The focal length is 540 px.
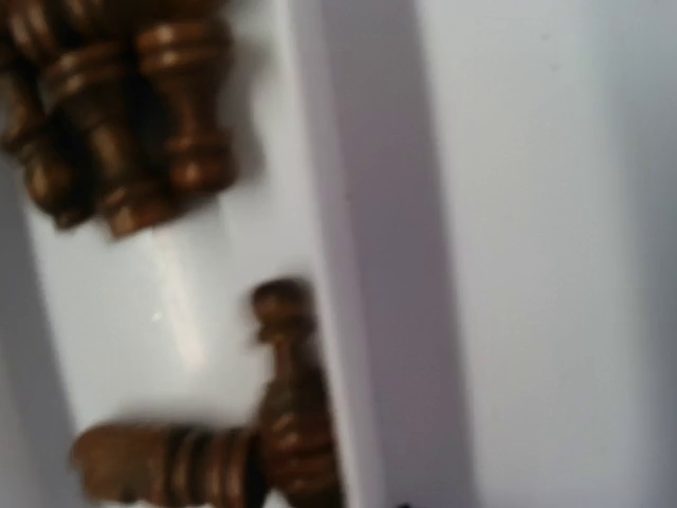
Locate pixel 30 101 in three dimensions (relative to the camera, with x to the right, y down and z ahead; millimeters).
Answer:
(-54, -27, 87)

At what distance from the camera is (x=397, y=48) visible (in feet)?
0.291

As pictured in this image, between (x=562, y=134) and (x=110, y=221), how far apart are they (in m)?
0.078

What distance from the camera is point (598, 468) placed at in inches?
3.70

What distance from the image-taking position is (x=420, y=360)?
9.5cm

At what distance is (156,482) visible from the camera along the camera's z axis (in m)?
0.087

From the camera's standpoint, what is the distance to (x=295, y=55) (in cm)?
9.1

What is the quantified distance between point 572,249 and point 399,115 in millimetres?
38

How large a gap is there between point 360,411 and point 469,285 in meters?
0.029

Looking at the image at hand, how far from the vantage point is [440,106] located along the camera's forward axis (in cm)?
8.9

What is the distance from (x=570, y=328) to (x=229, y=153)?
67mm

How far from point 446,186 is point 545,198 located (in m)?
0.017

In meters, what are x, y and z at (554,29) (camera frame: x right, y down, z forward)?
(0.038, -0.039, 0.085)

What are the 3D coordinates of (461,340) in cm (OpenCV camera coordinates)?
(2.3, 1.5, 9.3)

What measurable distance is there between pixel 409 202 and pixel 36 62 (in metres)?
0.070

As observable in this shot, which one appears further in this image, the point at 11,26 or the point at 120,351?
the point at 120,351

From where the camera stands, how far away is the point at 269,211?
95 mm

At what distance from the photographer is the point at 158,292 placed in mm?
99

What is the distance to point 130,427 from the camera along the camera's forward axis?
9.5 centimetres
